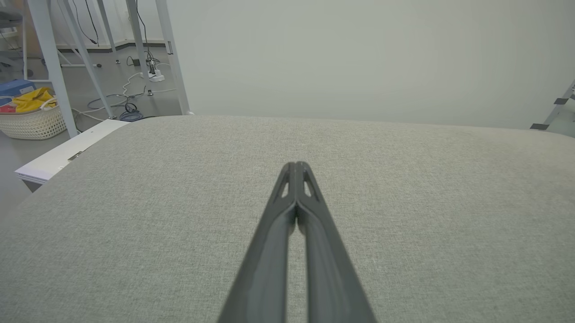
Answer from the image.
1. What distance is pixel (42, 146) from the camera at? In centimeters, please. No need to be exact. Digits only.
92
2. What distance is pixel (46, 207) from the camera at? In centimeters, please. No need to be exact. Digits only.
25
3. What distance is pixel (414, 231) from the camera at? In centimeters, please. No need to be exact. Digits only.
23
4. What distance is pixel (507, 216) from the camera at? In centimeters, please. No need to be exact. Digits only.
25
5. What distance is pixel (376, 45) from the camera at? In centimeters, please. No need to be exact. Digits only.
57
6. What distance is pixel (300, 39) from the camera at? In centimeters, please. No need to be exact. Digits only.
58
